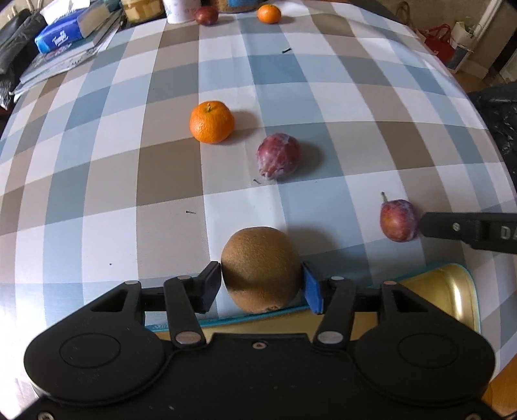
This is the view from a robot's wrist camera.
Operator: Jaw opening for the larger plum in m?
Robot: It measures about 0.037 m.
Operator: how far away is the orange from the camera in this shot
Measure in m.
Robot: 0.193 m from the camera.
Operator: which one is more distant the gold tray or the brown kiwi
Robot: The gold tray is further away.
